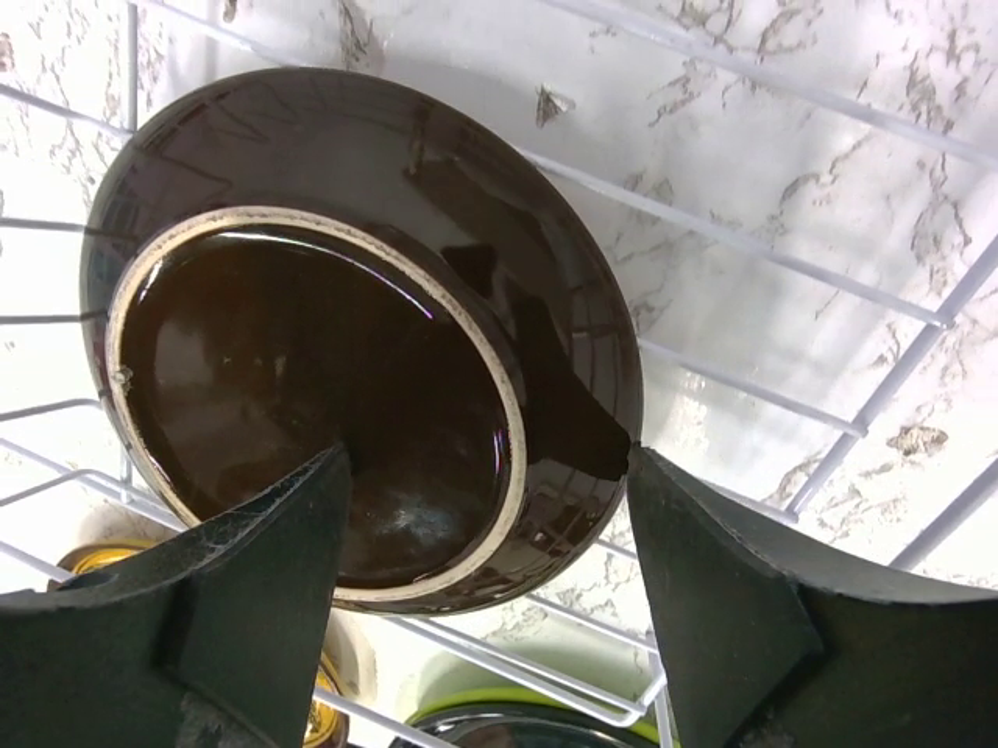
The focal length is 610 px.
How far laterally do the gripper fingers have to travel to be aligned with the rack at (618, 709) in millimetres?
Answer: right by 47 mm
Depth reading at the rack in millimetres?
Answer: 226 mm
